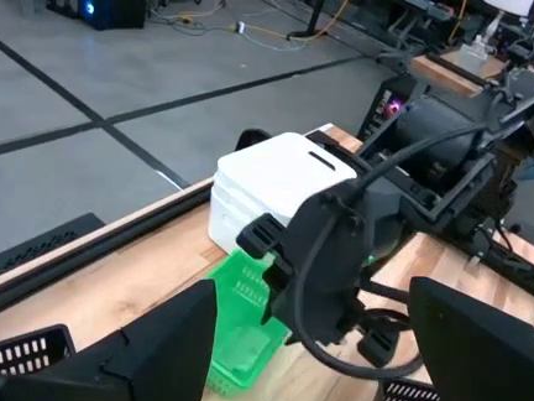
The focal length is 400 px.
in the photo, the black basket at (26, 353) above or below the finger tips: below
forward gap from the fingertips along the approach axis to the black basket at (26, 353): 213 mm
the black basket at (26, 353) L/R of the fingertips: left
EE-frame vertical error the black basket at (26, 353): 184 mm down
